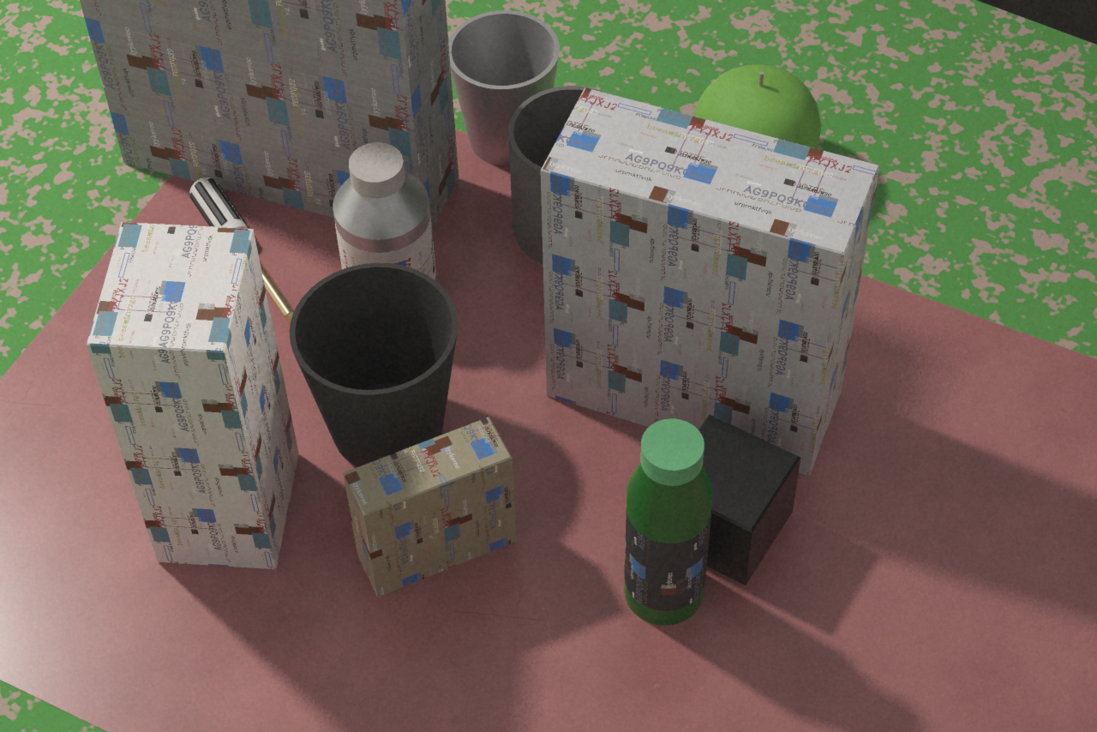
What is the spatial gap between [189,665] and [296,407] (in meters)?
0.17

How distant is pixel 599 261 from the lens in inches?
39.55

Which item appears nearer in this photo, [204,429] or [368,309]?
[204,429]

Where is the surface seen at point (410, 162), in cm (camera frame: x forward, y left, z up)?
(113.4, 8.0, 11.8)

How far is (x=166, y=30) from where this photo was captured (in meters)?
1.12

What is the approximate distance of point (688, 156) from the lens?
3.186 ft

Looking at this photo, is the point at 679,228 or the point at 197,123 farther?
the point at 197,123

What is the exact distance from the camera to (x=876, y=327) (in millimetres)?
1143

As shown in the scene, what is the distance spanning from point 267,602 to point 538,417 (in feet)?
0.61

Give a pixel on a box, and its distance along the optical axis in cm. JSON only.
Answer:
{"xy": [700, 271], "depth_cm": 98.1}

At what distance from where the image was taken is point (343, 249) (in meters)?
1.11

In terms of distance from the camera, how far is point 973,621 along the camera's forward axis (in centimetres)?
102.4

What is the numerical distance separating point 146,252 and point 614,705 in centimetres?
32.5

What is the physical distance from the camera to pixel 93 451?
109.8cm

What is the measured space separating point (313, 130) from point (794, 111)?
28.4 centimetres

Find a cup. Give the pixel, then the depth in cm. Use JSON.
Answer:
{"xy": [375, 351], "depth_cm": 110.1}

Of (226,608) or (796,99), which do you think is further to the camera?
(796,99)

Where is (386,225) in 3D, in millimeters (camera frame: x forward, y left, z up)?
(1086, 90, 78)

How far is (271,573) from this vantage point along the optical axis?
41.26 inches
